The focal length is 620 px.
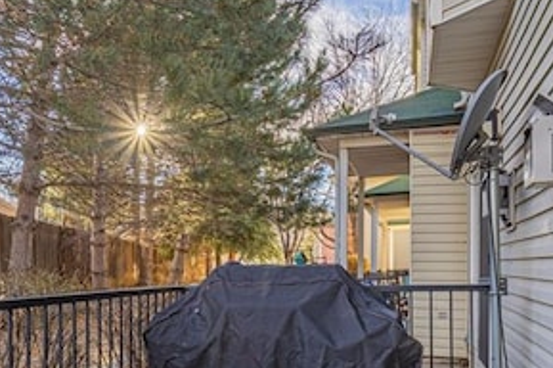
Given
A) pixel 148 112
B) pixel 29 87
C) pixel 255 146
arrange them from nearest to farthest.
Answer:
1. pixel 29 87
2. pixel 148 112
3. pixel 255 146

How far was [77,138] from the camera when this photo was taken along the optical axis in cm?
569

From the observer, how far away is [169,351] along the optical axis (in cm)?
300

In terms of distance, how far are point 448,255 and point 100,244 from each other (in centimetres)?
566

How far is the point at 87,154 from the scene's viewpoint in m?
6.59

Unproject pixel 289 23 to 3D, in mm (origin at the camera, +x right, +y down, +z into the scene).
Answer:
(101, -1634, 6785)

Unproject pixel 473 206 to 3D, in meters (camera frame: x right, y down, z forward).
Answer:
(1.83, 0.24, 6.19)

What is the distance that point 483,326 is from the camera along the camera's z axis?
18.0ft

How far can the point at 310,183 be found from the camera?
10.5 meters

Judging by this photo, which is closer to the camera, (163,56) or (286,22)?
(163,56)

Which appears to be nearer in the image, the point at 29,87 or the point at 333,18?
the point at 29,87

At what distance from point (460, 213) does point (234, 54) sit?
2.89m

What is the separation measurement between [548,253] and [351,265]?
13.3 m

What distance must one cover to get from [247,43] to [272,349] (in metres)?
3.73

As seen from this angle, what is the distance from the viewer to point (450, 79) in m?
6.03

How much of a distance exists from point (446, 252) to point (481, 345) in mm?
1388

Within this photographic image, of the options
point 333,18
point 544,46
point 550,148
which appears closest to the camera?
point 550,148

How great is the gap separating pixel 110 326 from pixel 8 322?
0.79 meters

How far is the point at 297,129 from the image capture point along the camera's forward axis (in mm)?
9478

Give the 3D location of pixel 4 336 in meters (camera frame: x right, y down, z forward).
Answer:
(-1.22, 0.68, 2.58)

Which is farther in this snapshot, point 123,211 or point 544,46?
point 123,211

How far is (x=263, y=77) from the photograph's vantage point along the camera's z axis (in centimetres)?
778

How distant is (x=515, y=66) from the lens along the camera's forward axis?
4437mm
